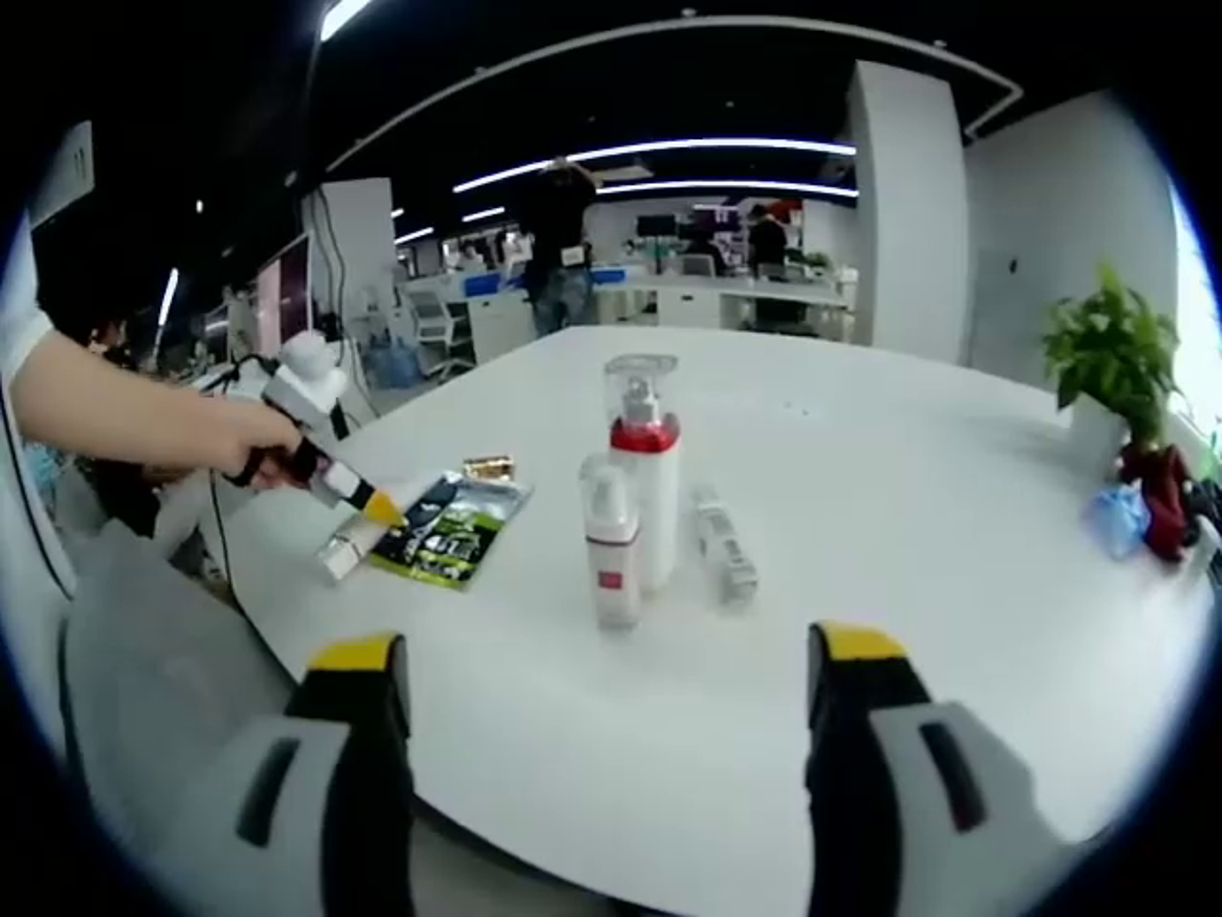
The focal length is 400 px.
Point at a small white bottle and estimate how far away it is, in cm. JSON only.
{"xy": [613, 514], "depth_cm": 21.2}
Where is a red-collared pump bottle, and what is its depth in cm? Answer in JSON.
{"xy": [646, 440], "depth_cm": 22.7}
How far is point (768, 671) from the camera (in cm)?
21.0
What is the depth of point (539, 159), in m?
4.07
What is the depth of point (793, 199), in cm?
452.1
